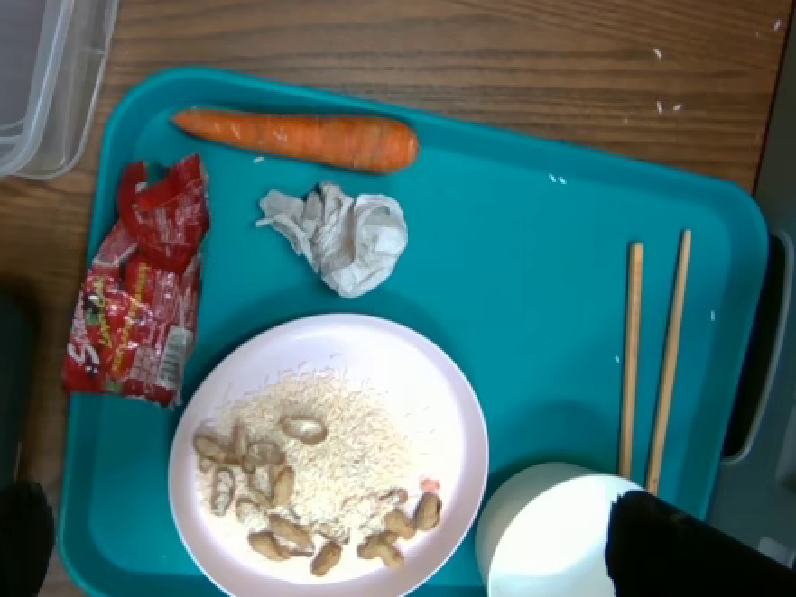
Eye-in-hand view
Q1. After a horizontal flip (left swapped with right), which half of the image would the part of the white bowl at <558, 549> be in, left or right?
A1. left

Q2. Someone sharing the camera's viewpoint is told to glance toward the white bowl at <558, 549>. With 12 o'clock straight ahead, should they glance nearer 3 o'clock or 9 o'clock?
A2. 3 o'clock

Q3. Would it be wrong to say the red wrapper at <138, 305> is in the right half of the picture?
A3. yes

